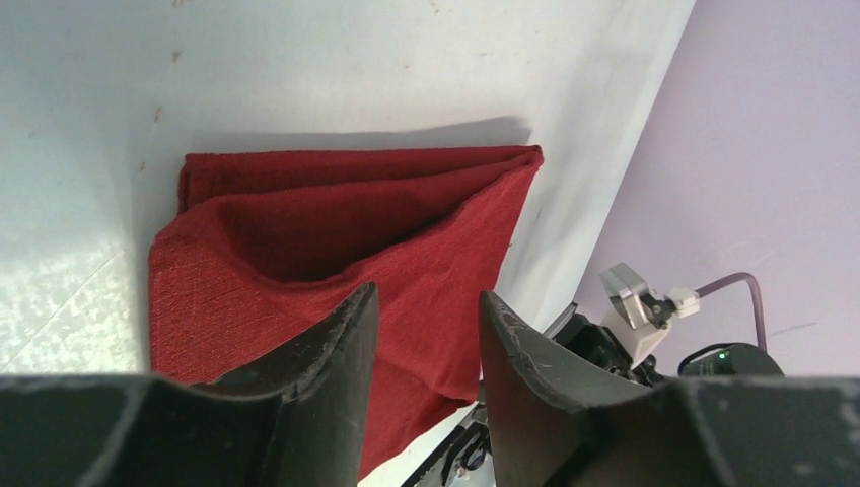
the red cloth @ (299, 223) left or right of hand: left
gripper advance needed to reach the red cloth: 24 millimetres
